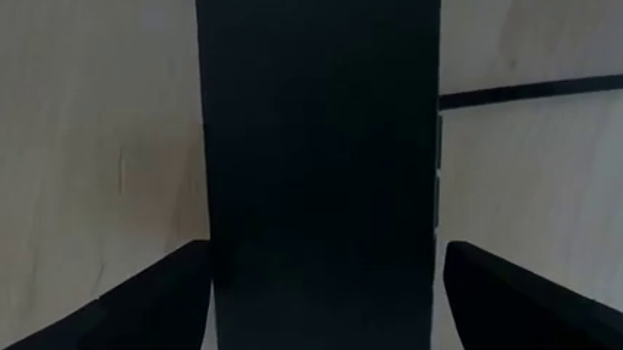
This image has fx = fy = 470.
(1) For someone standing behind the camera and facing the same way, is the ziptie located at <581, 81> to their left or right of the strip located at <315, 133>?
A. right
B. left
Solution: A
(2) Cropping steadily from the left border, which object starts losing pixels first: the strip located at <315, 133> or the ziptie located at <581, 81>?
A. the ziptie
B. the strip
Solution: B
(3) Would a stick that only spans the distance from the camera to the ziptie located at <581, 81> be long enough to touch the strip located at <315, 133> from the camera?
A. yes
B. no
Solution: A
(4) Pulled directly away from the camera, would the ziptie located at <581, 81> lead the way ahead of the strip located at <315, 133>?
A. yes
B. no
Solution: A
